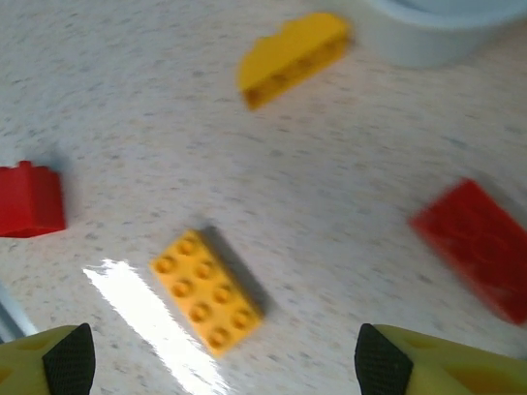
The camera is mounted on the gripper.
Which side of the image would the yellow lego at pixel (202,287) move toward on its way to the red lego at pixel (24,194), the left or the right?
left

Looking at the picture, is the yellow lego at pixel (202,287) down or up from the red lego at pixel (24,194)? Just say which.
down

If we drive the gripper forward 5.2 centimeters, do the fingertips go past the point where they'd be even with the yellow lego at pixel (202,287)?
No

